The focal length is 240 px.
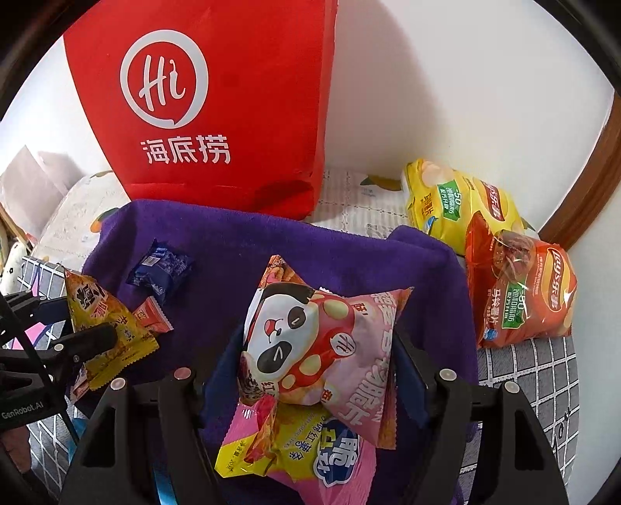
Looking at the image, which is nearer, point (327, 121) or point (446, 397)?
point (446, 397)

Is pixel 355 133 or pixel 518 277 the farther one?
pixel 355 133

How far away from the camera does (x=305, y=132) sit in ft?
0.472

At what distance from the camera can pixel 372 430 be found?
0.088m

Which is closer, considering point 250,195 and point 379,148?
point 250,195

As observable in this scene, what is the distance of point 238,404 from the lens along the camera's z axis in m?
0.130

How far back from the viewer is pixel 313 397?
85mm

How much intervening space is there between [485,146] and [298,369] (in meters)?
0.338

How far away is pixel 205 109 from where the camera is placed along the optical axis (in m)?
0.125

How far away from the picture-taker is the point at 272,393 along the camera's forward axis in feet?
0.279

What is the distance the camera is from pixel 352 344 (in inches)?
3.53

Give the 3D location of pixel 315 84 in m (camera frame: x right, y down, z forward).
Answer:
(0.000, -0.107, 0.113)

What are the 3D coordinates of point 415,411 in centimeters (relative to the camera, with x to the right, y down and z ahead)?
(3.5, 5.1, 6.7)

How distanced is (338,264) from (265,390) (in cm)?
12.2

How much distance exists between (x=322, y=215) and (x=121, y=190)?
308mm

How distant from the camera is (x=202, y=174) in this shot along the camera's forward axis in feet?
0.584

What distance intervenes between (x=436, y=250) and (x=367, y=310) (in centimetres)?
11.3
